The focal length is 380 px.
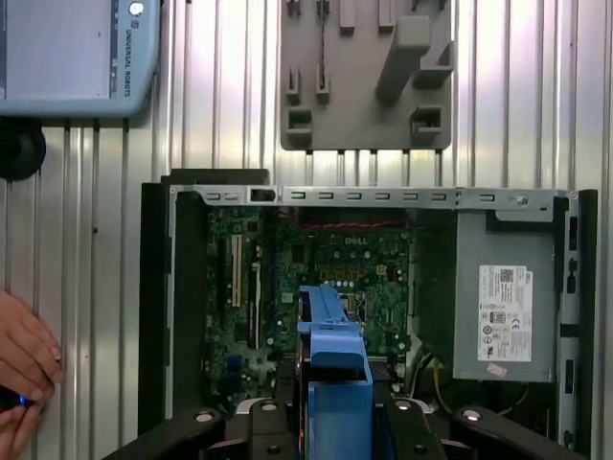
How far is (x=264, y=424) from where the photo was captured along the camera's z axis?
4.09 inches

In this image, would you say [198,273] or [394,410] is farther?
[198,273]

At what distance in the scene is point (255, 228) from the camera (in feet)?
1.515

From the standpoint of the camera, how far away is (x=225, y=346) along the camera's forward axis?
0.465 metres

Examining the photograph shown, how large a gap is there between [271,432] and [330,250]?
362mm

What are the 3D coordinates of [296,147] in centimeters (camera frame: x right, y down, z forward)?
(-1.0, -11.0, 47.2)

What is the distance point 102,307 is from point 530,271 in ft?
1.615

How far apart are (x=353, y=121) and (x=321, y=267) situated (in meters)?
0.184

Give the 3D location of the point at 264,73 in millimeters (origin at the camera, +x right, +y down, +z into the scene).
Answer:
(-51, -206, 480)

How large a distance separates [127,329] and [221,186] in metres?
0.298

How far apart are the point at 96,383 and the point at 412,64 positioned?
53.9cm

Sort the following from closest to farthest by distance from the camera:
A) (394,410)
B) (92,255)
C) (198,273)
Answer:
(394,410), (198,273), (92,255)

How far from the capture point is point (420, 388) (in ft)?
1.497

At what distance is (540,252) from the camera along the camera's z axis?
1.002 feet

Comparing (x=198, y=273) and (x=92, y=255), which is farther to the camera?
(x=92, y=255)

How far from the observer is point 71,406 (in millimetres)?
497

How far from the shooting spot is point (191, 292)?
37.7 centimetres

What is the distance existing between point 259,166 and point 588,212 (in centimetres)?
34.3

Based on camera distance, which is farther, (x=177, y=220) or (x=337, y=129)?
(x=337, y=129)

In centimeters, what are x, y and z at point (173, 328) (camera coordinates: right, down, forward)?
(-10.9, 7.7, 31.5)

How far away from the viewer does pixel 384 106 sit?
0.464 m

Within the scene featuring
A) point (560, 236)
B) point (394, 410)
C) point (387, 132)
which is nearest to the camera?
point (394, 410)

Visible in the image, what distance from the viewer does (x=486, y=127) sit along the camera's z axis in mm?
462
